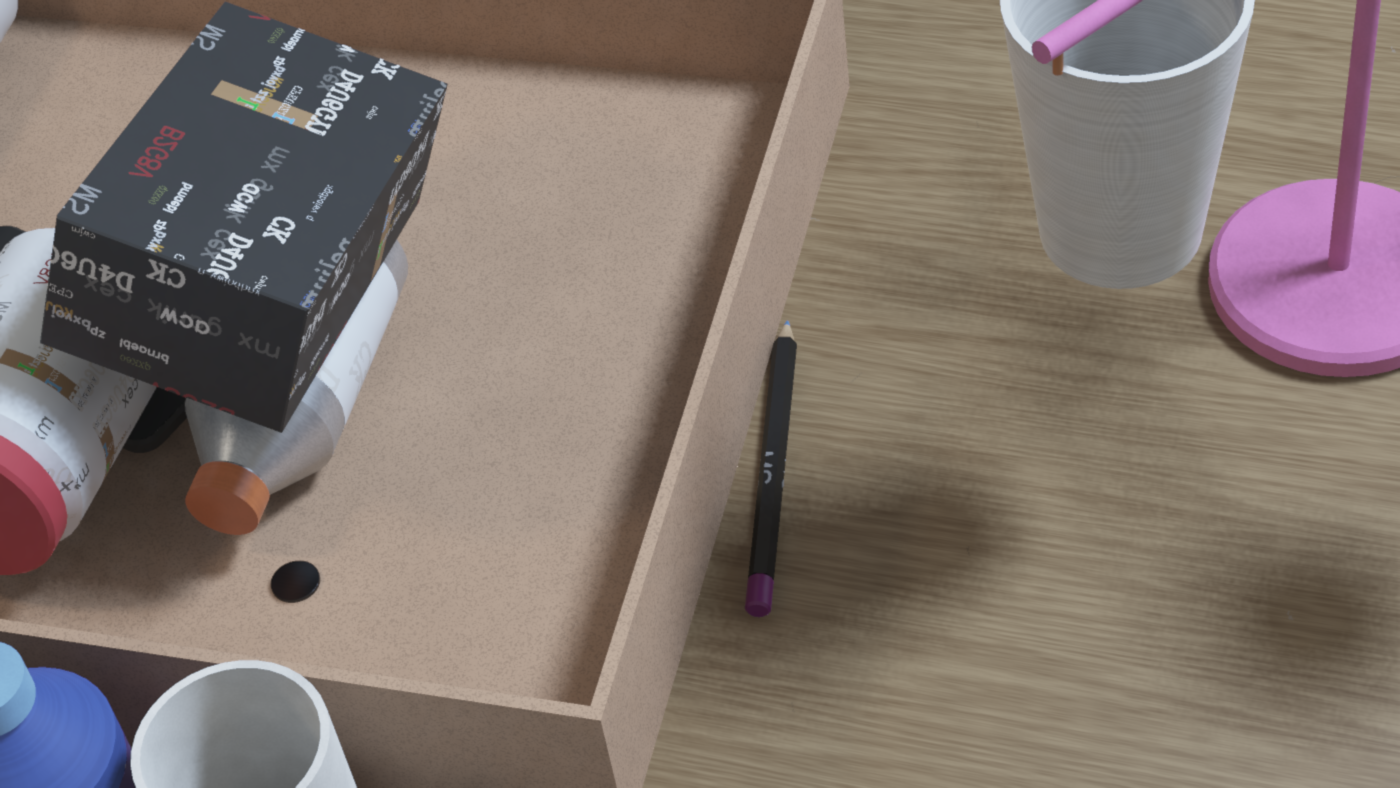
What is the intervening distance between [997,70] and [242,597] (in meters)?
0.42

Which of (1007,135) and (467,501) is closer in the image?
(467,501)

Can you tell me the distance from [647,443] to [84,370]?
226 millimetres

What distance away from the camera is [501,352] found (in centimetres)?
111.0

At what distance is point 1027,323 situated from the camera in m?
1.09

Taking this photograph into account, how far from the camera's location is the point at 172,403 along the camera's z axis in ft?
3.61

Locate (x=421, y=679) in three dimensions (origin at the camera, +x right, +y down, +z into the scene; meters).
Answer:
(-0.107, 0.109, 1.003)

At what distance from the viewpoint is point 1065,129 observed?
852mm

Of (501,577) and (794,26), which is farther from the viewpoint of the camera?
(794,26)

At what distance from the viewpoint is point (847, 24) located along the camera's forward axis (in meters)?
1.23

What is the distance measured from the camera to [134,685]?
0.96 metres

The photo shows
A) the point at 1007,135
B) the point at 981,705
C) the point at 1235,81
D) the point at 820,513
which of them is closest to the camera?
the point at 1235,81

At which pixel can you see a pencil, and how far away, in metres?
[771, 475], 1.042 metres

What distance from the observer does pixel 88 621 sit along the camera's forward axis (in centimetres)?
103.9

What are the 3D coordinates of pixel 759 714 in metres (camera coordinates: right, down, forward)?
(0.022, 0.120, 0.980)

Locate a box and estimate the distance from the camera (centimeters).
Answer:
[241,216], 96.8 centimeters

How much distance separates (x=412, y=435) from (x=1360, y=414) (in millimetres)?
385

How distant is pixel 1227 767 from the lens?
944 millimetres

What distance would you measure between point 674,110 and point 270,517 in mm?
276
